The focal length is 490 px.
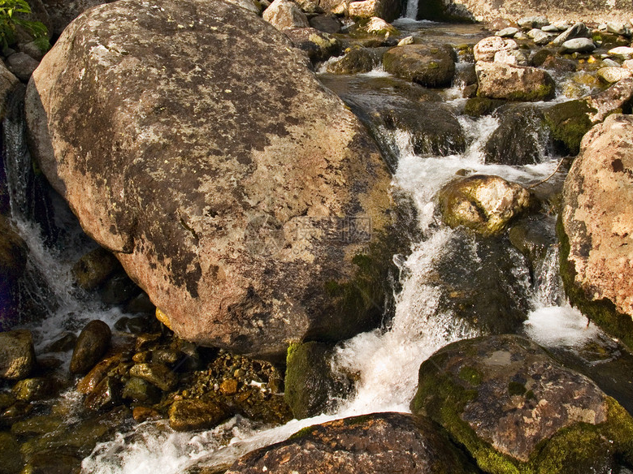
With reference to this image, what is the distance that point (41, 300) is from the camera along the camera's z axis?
7.20 m

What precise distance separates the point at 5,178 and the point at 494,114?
27.6ft

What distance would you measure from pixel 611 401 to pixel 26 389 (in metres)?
6.33

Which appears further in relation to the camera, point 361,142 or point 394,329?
point 361,142

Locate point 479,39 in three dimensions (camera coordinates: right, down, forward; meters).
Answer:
(4.84, -5.87, 14.64)

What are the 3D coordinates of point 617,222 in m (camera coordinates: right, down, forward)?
(3.54, -0.17, 5.84)

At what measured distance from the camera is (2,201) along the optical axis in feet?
23.7

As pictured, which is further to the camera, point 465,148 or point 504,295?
point 465,148

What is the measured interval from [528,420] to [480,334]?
1.65m

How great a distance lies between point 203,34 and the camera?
756 centimetres

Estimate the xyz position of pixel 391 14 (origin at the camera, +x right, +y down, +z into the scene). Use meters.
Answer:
(2.75, -8.22, 18.14)

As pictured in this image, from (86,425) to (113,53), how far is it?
4.90 m

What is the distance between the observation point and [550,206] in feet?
23.2

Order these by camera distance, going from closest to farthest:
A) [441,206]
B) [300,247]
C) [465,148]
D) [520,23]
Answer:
[300,247] → [441,206] → [465,148] → [520,23]

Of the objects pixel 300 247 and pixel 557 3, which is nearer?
pixel 300 247

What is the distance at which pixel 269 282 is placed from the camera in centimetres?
552

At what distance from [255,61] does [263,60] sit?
136 mm

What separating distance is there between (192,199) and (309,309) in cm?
191

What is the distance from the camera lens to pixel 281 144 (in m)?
6.59

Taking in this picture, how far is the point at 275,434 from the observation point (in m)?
5.29

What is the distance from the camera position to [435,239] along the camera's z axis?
6815 mm

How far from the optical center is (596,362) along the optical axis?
5.28m

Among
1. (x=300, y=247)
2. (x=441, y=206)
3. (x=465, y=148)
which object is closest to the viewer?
(x=300, y=247)
